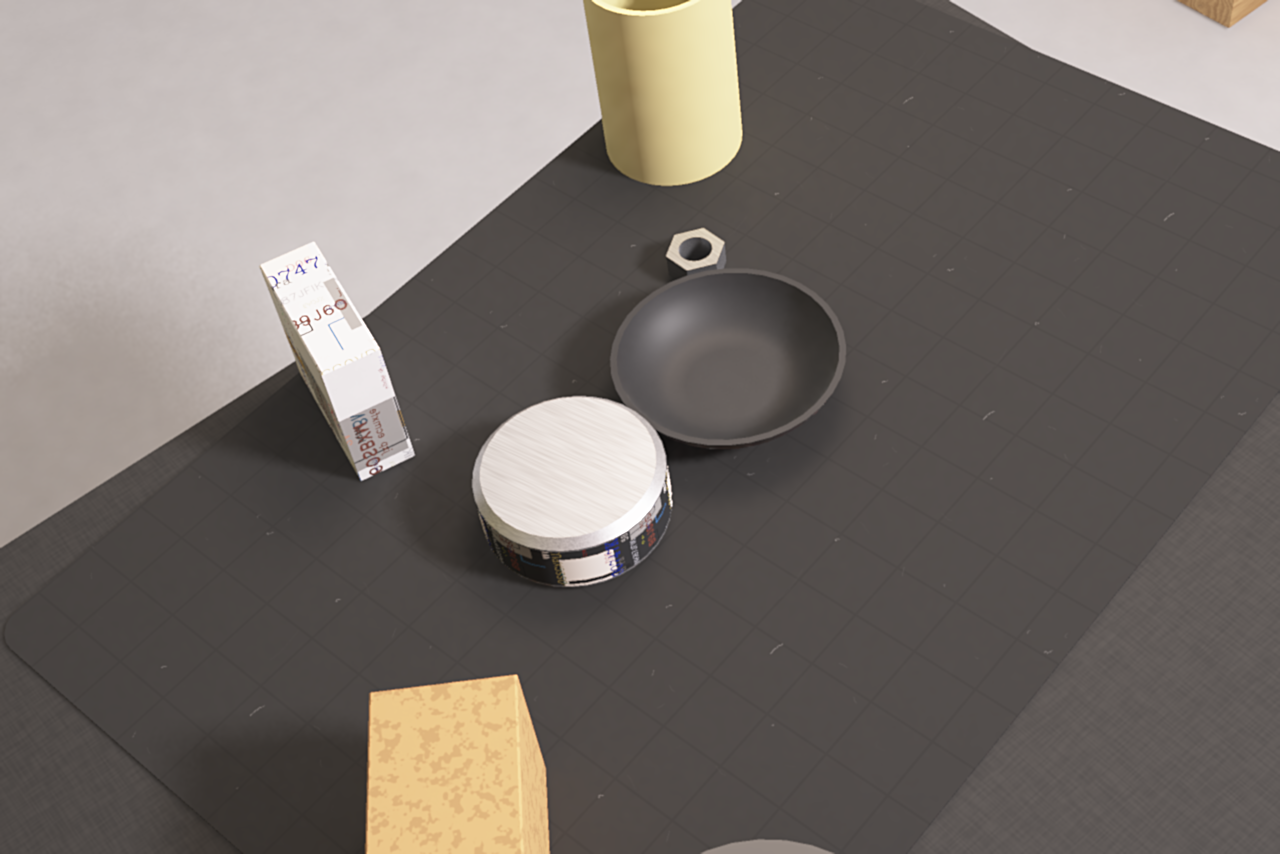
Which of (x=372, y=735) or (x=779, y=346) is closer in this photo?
(x=372, y=735)

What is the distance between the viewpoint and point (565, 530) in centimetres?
75.5

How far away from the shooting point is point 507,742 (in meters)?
0.649

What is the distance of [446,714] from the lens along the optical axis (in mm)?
659

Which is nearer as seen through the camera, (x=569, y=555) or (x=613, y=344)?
(x=569, y=555)

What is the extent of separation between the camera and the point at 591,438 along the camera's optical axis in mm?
785

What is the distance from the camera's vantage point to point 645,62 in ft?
2.859

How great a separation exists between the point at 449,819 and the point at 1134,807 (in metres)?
0.263

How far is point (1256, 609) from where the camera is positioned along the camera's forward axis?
0.736 meters

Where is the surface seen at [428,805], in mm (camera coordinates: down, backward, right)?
(134, -636, -75)

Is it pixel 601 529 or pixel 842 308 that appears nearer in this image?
pixel 601 529

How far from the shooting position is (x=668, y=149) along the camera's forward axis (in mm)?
914

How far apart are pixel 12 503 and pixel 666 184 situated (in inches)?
42.88

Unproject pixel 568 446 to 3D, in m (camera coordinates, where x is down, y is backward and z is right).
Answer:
(0.009, -0.784, -0.031)

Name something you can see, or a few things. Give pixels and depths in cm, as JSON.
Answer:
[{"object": "can", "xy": [573, 491], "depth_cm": 76.7}, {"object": "nut", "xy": [695, 248], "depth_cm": 89.4}]

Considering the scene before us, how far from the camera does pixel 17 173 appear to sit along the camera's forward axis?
211.4 cm

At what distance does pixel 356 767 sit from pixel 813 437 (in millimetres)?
251

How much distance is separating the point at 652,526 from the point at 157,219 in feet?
4.620
